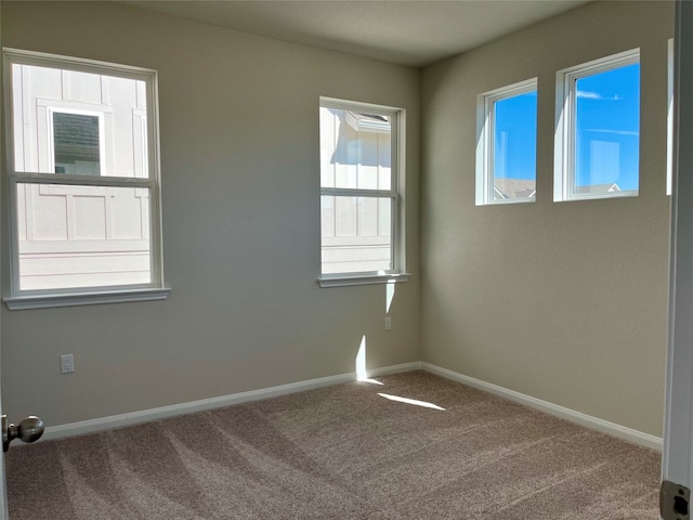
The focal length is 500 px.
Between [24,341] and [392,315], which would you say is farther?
[392,315]

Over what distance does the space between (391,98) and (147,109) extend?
1959 millimetres

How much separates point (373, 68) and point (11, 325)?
314 centimetres

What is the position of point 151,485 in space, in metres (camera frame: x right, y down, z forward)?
(-0.96, 1.11, 2.46)

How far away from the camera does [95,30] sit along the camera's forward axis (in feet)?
9.95

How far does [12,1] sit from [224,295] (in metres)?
2.11

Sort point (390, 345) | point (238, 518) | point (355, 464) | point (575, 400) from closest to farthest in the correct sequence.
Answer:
point (238, 518) → point (355, 464) → point (575, 400) → point (390, 345)

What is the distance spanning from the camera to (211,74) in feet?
11.2

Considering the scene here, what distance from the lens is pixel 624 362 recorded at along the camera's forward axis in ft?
9.77

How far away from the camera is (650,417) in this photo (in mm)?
2863

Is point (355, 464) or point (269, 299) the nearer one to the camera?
point (355, 464)

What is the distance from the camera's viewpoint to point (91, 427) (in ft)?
10.2

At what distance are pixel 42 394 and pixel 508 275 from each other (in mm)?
3155

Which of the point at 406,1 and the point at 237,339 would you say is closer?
the point at 406,1

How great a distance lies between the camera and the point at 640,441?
2904mm

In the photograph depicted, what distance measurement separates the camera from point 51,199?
9.93 feet

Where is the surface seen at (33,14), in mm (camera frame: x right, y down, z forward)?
(-1786, -1397, 2855)

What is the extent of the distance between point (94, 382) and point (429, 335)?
8.72 ft

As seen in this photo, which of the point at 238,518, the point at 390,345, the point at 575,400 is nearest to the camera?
the point at 238,518

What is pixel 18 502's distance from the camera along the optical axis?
2312mm

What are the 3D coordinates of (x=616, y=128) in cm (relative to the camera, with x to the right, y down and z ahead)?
(163, -79, 302)

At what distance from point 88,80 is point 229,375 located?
214 centimetres

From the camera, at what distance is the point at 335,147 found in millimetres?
4047
